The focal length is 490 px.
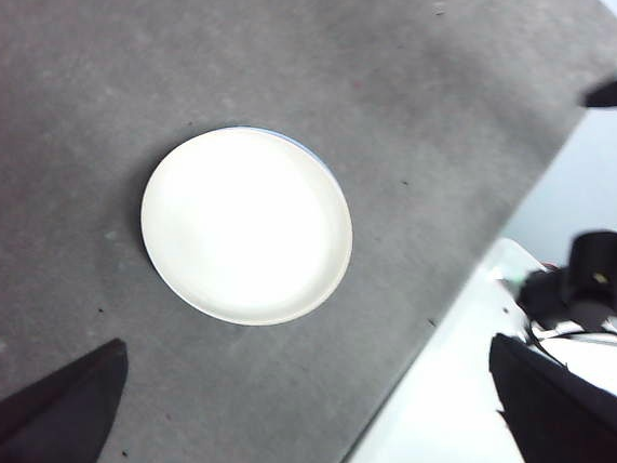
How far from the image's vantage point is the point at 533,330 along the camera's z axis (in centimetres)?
55.9

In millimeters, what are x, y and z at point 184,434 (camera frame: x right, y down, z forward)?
(-107, 176, 427)

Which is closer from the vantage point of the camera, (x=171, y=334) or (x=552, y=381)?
(x=552, y=381)

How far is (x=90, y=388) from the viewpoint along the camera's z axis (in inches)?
4.10

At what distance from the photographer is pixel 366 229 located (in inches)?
21.44

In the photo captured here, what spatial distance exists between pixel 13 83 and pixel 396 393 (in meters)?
0.481

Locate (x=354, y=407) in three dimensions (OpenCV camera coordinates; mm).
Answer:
(45, 172, 480)

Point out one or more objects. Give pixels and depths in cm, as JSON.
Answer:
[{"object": "white plate", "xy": [245, 224], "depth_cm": 49.4}]

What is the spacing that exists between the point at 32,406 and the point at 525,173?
2.128 feet

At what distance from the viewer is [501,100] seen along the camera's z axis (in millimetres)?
663

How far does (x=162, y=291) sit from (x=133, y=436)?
12.4cm

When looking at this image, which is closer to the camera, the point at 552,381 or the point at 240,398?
the point at 552,381

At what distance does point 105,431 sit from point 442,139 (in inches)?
22.35

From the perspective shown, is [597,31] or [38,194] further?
[597,31]

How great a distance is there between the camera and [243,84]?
55.1cm

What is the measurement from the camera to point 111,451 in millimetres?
407

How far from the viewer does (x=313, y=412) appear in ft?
1.530

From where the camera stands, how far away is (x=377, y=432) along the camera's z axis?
18.87 inches
